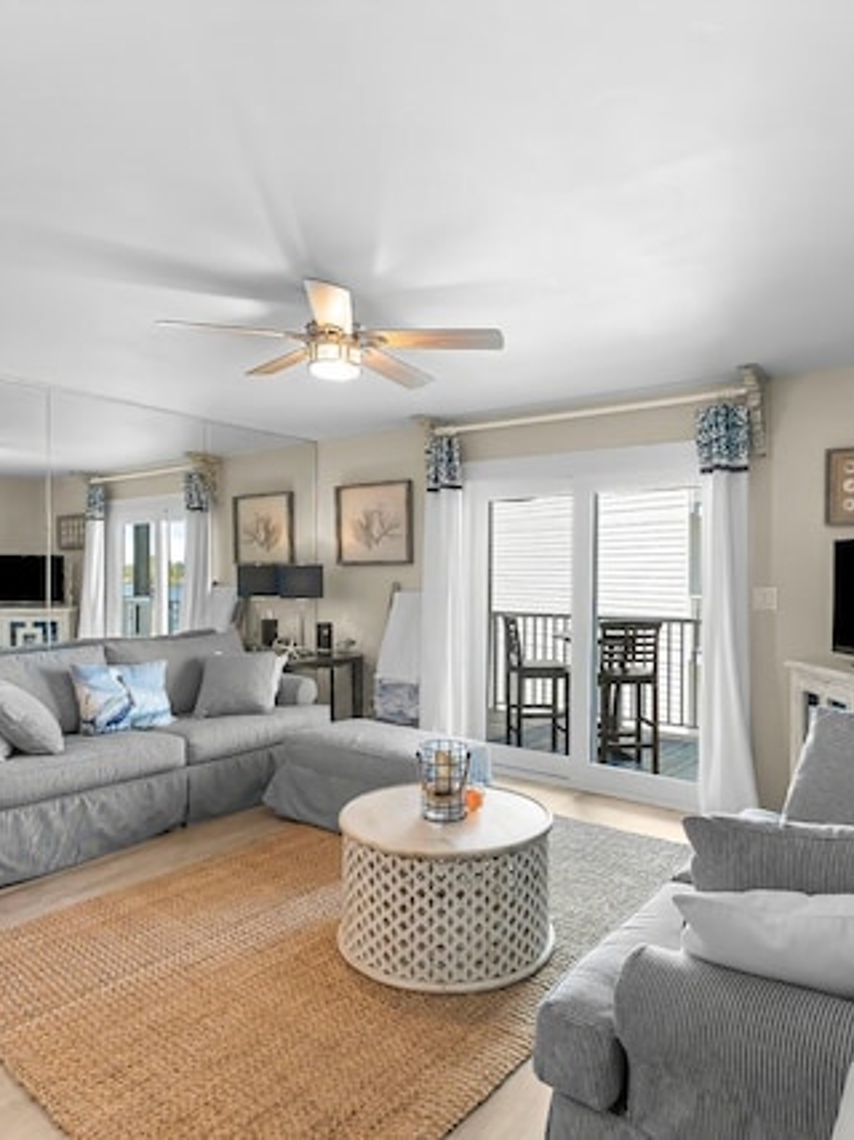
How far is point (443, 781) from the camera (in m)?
2.975
